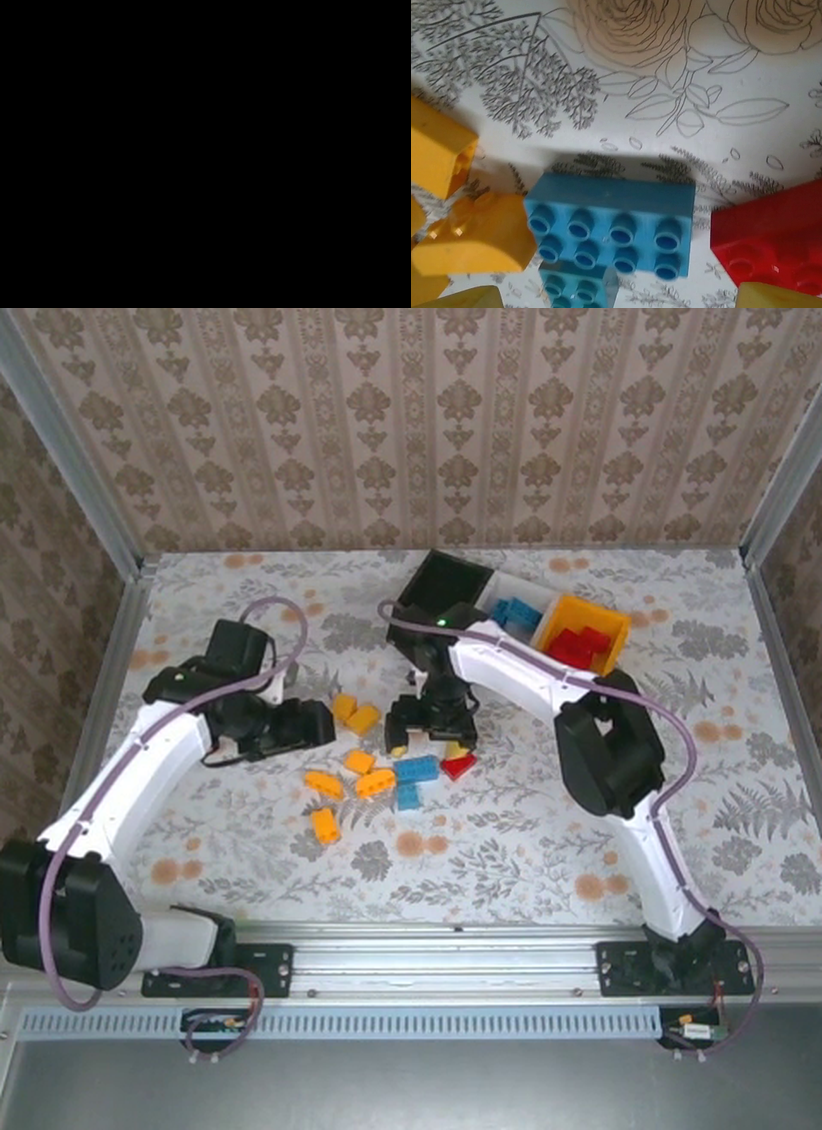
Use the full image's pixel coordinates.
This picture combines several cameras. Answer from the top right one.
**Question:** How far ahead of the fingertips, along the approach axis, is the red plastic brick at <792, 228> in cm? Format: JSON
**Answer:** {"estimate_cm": 1}

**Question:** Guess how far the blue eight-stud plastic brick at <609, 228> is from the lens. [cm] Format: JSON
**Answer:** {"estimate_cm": 11}

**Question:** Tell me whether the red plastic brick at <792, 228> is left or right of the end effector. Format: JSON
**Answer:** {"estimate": "right"}

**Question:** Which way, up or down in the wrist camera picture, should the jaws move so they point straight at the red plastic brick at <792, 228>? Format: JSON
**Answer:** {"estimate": "up"}

